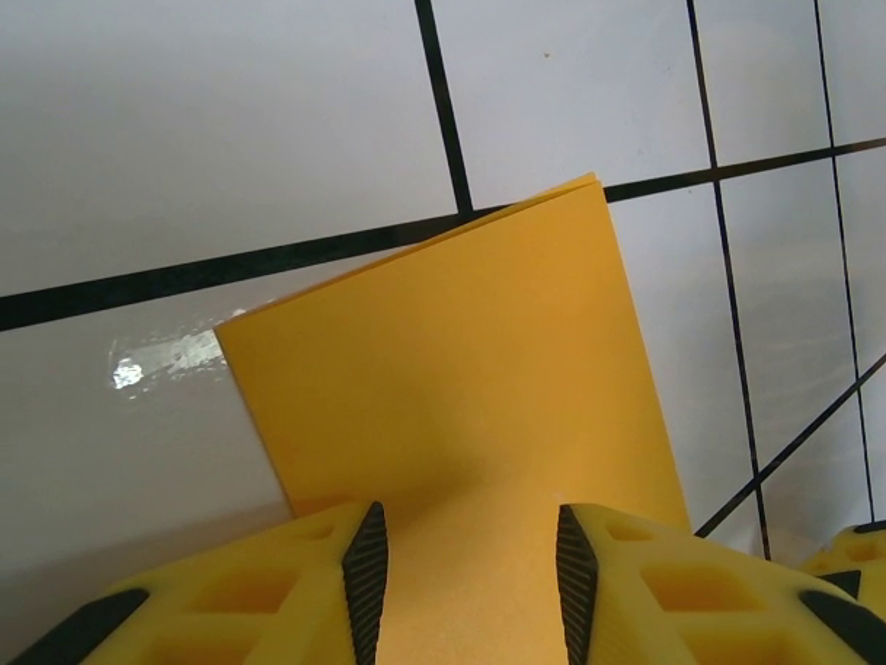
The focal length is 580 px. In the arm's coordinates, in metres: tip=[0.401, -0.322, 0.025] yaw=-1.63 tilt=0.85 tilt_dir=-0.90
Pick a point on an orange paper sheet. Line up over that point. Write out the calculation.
Orange paper sheet: at (460, 381)
Where the gripper would land: (421, 510)
Error right in the picture ≈ 0.009 m
Error up in the picture ≈ 0.024 m
Picture right, in the arm's axes = (cos(yaw), sin(yaw)) = (cos(-1.63), sin(-1.63)) = (-0.059, -0.998)
Picture up, in the arm's axes = (-sin(yaw), cos(yaw)) = (0.998, -0.059)
Move = error right × picture right + error up × picture up = 0.009 × (-0.059, -0.998) + 0.024 × (0.998, -0.059) = (0.023, -0.010) m
Target = tip + move = (0.401, -0.322) + (0.023, -0.010) = (0.424, -0.332) m
Distance to move = √(0.023² + (-0.010)²) = 0.025 m
Lined up to begin with (within 0.02 m)? 0.025 ≥ 0.02, so no
